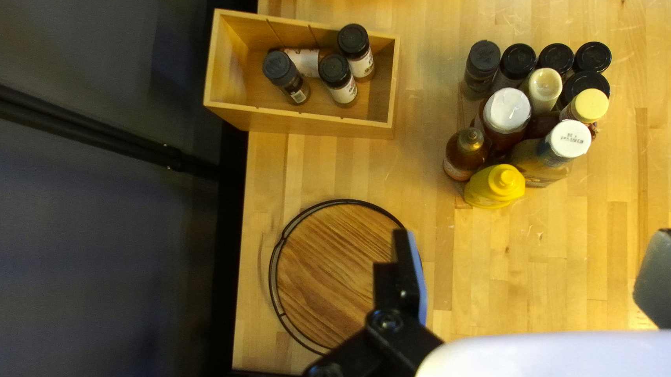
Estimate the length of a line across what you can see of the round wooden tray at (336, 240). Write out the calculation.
Physical size ~ 24.2 cm
Edge pixels: (297, 340), (354, 199)
Size in the image = sqrt((354 - 297)**2 + (340 - 199)**2) = 152 px
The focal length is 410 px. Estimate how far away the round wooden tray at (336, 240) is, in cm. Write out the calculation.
Depth = focal length * physical size / size in the image = 410 * 24.2 / 152 = 65.3 cm
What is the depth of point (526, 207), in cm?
64.0
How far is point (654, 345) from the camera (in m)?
0.078
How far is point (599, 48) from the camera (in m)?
0.541
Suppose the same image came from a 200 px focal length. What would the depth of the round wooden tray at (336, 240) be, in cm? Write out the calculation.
Depth = focal length * physical size / size in the image = 200 * 24.2 / 152 = 31.8 cm
